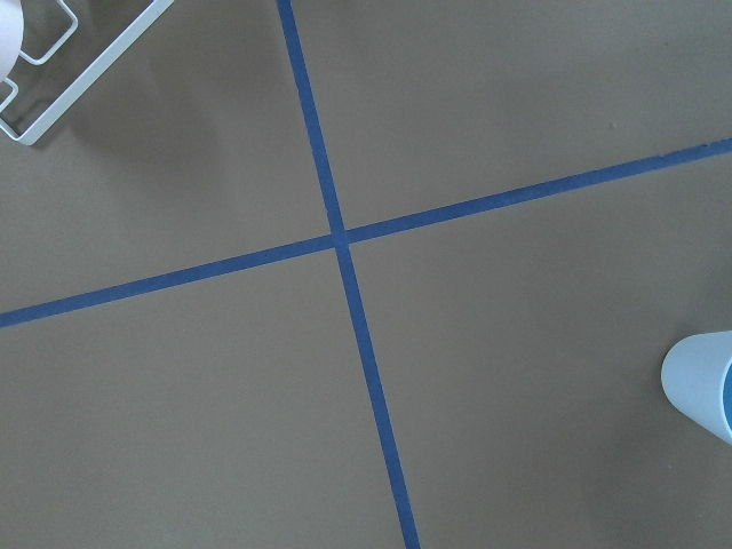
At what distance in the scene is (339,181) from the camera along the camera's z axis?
380 mm

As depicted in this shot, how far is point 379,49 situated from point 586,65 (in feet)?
0.484

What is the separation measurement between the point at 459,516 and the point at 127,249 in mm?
302

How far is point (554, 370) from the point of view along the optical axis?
1.225 feet

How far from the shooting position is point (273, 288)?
14.93 inches

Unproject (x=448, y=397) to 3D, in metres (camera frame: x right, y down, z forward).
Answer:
(0.058, 0.084, 0.375)

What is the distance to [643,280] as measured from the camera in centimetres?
37.3

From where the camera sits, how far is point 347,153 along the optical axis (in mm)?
380

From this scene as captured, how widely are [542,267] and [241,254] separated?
0.213 m

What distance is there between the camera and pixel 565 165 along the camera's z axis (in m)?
0.376

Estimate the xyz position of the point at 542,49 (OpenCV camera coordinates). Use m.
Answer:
(0.125, -0.162, 0.378)

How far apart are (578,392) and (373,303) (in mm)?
156

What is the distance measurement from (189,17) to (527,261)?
30.0 cm

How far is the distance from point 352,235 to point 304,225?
0.115 ft

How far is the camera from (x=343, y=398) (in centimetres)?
37.6

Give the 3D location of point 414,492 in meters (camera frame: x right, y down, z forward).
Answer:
(0.034, 0.151, 0.374)

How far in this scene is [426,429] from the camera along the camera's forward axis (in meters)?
0.375

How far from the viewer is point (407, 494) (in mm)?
374
